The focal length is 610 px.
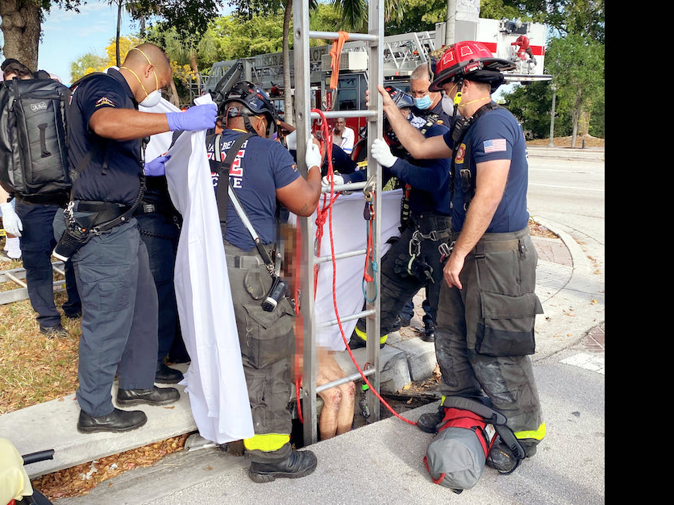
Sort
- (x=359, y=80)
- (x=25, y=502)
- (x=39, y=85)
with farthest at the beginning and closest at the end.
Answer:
1. (x=359, y=80)
2. (x=39, y=85)
3. (x=25, y=502)

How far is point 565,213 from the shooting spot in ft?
38.5

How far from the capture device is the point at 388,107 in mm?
3512

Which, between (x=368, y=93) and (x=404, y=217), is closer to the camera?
(x=368, y=93)

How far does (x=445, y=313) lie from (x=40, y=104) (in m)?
2.38

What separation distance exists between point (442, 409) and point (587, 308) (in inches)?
122

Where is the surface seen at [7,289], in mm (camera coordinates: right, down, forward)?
(-3206, 362, 5665)

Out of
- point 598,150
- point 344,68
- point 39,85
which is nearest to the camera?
point 39,85

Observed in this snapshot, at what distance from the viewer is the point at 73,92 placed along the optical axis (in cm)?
289

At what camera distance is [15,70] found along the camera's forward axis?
514cm

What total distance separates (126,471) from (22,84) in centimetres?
207

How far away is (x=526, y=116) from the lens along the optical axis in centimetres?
3340

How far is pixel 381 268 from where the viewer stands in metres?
4.51

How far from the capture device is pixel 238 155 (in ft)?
9.81

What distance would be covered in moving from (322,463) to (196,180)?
1.56 meters

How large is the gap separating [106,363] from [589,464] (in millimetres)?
2498

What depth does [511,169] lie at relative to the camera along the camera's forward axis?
318 cm

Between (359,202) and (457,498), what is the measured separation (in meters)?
1.95

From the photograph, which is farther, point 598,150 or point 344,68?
point 598,150

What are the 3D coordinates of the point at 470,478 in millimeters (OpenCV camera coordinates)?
(610, 1042, 2867)

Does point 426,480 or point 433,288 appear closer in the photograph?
point 426,480

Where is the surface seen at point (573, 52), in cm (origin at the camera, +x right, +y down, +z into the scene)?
(997, -847, 2682)

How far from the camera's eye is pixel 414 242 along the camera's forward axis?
4.34 meters
